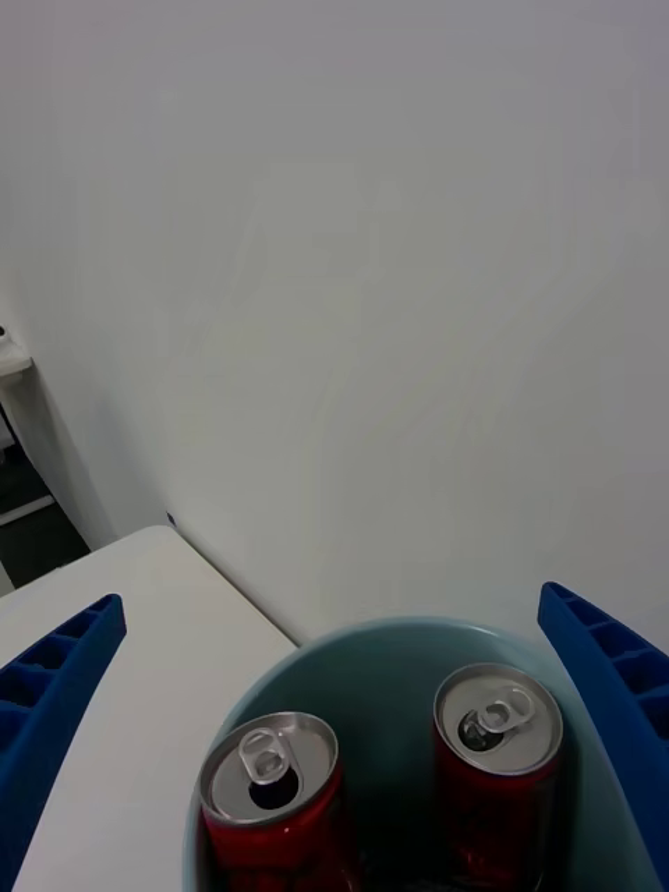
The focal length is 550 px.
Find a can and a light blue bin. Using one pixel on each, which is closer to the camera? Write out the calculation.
Can: pixel (498, 747), depth: about 21.8 cm
Light blue bin: pixel (361, 683), depth: about 27.1 cm
Compare the depths: 21.8 < 27.1
Answer: can
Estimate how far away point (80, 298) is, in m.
0.749
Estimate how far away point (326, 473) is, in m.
0.390
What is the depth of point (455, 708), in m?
0.236
